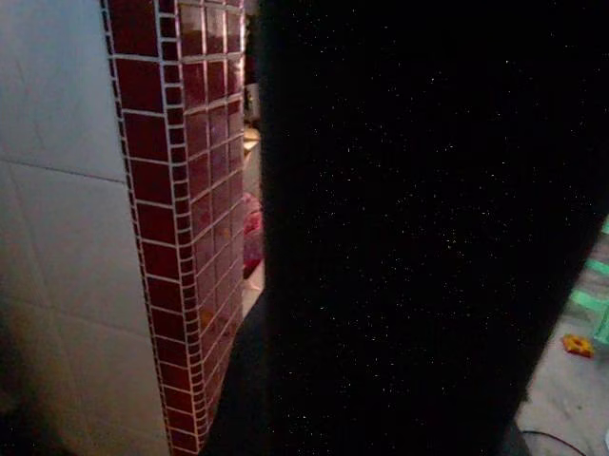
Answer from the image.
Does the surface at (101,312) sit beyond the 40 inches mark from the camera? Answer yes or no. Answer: No.
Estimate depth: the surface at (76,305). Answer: 21.2 inches.
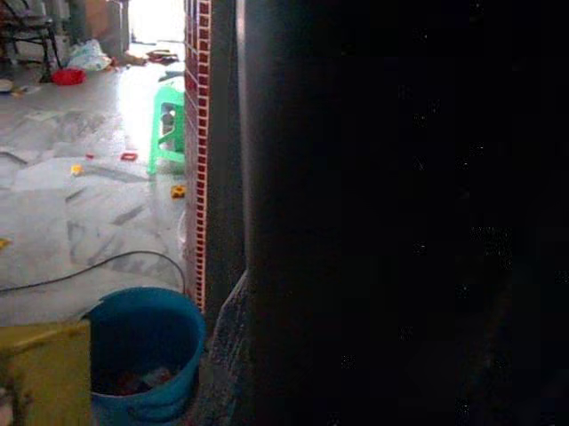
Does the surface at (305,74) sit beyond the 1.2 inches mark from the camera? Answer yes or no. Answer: Yes.
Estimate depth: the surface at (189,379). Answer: 26.1 inches.
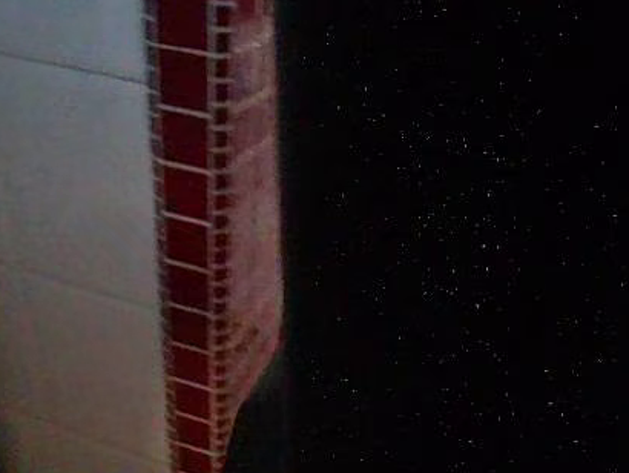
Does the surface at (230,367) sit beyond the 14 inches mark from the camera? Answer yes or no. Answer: Yes.
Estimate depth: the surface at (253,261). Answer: 24.1 inches.
